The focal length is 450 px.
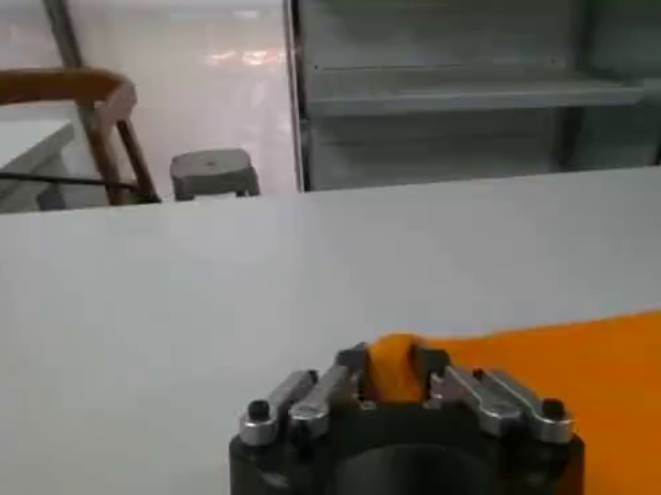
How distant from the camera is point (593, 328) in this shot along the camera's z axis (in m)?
0.240

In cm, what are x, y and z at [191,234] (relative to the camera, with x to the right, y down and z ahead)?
(-10.9, -1.0, 36.3)

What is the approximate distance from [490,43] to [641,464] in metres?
1.454

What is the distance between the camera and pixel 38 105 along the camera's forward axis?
1465mm

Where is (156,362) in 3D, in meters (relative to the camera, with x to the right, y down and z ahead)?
(-0.090, 0.060, 0.238)

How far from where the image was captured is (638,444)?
0.580 ft

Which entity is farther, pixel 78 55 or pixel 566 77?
pixel 78 55

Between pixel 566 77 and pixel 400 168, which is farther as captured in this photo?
pixel 400 168

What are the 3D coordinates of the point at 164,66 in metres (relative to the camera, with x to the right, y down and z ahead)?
(-0.555, -0.611, 1.546)

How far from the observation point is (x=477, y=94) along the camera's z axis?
1.096m

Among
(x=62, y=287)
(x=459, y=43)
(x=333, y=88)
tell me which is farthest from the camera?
(x=459, y=43)

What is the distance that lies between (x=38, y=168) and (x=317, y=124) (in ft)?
3.053

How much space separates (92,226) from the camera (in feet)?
1.261

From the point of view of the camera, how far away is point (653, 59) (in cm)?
110.1

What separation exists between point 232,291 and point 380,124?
123.6 centimetres

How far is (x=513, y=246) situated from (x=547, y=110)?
1.362 m

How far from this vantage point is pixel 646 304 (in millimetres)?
258

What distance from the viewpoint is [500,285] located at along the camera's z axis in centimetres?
28.2

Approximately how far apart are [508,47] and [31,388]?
1.530 m

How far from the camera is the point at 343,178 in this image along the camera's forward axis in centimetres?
150.9

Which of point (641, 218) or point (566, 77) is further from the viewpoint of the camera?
point (566, 77)

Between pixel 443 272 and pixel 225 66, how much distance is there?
1470mm

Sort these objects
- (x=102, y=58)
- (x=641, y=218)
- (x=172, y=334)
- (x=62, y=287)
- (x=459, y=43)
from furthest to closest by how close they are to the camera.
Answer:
(x=102, y=58) → (x=459, y=43) → (x=641, y=218) → (x=62, y=287) → (x=172, y=334)
